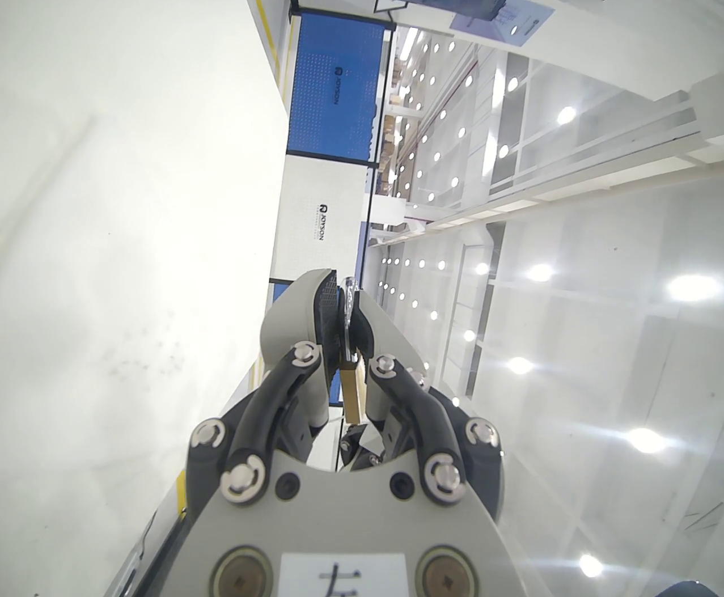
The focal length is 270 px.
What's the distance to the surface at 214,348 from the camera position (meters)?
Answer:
The camera is 0.380 meters from the surface at 214,348.
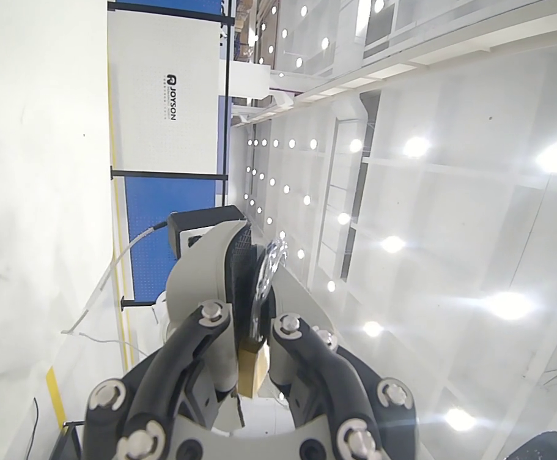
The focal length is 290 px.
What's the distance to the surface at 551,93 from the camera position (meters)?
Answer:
The camera is 3.196 meters from the surface at 551,93.
